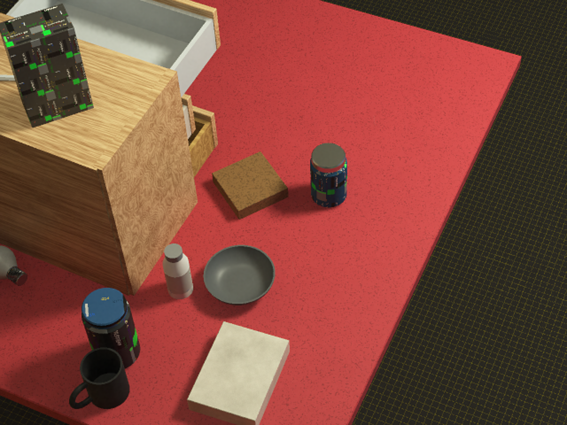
Straight-line distance, the mug @ 102,380 to the point at 167,73: 1.7 feet.
Of the point at 238,195 and the point at 449,263, nearest the camera position is the point at 238,195.
The Euclidean distance from the bottle @ 177,272 to the box @ 238,375 measures 0.7 feet.
Taking depth into account, the jar @ 329,174 and the point at 238,195 are 0.6 feet apart.
The straight-line distance between the point at 213,263 and the point at 221,15 is 2.1 feet.
In this image, the depth of the jar @ 329,174 is roughly 6.6 feet.
